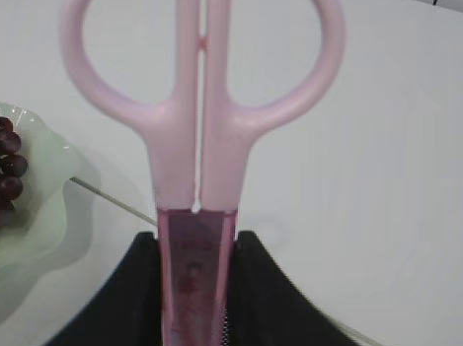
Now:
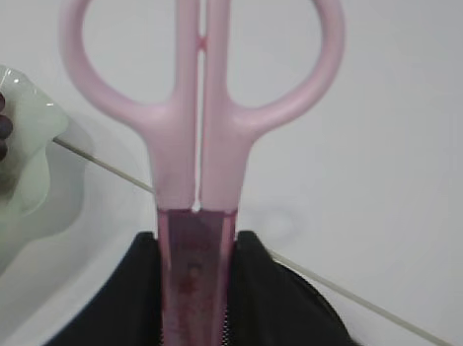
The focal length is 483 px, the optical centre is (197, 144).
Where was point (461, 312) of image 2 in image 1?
[435, 338]
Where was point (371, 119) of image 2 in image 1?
[356, 154]
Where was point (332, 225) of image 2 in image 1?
[321, 256]
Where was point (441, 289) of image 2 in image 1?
[418, 317]
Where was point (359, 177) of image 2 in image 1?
[345, 211]
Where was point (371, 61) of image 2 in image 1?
[356, 97]
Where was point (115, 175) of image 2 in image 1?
[122, 209]
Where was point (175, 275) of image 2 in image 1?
moved
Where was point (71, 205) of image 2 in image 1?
[82, 238]
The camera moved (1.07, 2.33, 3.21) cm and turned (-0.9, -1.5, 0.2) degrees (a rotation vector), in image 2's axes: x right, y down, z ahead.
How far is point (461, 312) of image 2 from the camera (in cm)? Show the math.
Same point in image 1: (435, 338)
Lens distortion: small
Without the rotation = (435, 338) rotated by (0.9, 1.5, -0.2) degrees = (450, 331)
Shift in y = 331 - 312 = 19 px
Pixels from centre = 331 - 144 = 187 px
Depth = (focal length * move down - pixels from centre * move ahead) / shift = (483 * 2.33 - 187 * 3.21) / 19 = (1125.39 - 600.27) / 19 = 525.12 / 19 = 27.6 cm
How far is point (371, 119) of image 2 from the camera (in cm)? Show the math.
Same point in image 1: (356, 154)
Lens distortion: small
Without the rotation = (356, 154) rotated by (0.9, 1.5, -0.2) degrees = (370, 146)
Shift in y = 146 - 119 = 27 px
Pixels from centre = 146 - 144 = 2 px
Depth = (focal length * move down - pixels from centre * move ahead) / shift = (483 * 2.33 - 2 * 3.21) / 27 = (1125.39 - 6.42) / 27 = 1118.97 / 27 = 41.4 cm
